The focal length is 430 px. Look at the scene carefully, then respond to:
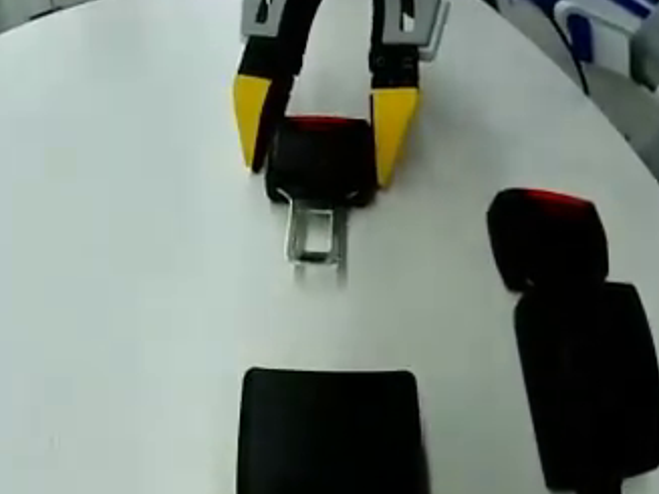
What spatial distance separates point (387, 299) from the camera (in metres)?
0.169

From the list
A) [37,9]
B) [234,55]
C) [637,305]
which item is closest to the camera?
[637,305]

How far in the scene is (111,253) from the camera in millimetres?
183

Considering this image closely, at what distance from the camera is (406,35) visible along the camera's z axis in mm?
181

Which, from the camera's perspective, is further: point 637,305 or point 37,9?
point 37,9

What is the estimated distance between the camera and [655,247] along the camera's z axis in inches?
7.83

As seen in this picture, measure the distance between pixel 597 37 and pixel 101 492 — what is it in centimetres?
227.5

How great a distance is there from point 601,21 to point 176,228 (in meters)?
1.447

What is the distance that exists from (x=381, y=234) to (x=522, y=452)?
110 mm

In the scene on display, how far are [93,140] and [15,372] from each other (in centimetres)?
16.6

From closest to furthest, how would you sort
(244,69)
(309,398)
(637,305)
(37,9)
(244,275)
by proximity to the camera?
1. (309,398)
2. (637,305)
3. (244,275)
4. (244,69)
5. (37,9)

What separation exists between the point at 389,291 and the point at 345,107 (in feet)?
0.472

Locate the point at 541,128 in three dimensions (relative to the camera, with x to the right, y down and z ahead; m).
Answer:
(0.148, -0.088, 0.268)

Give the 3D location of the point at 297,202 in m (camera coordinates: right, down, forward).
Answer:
(-0.015, -0.020, 0.194)

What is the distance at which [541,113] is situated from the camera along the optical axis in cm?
28.2

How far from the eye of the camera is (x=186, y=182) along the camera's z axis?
0.215 metres

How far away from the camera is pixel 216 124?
25.2 cm

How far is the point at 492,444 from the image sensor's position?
0.129 m

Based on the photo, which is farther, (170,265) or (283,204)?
(283,204)

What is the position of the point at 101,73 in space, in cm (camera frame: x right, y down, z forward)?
(-20.1, -16.4, 32.4)

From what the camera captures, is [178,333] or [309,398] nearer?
[309,398]

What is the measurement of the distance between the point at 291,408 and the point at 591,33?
2249mm

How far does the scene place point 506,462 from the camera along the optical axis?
0.125 meters
